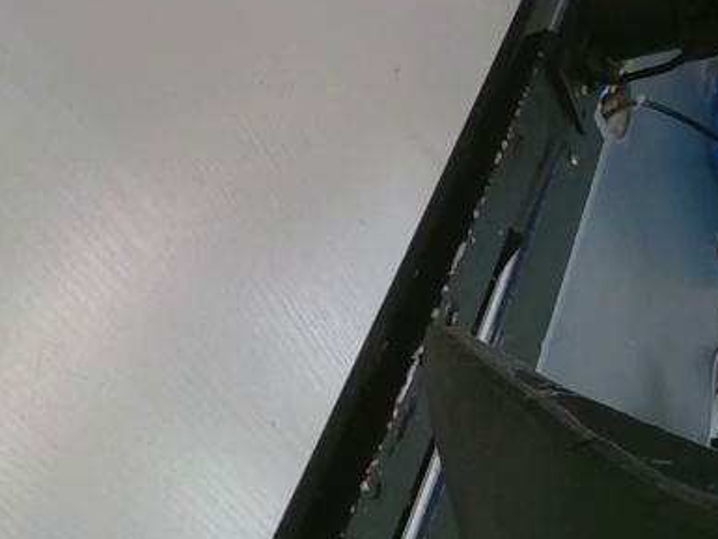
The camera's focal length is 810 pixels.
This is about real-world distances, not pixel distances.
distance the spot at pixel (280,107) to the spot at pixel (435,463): 212mm
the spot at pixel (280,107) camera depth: 370mm
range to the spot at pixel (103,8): 286mm
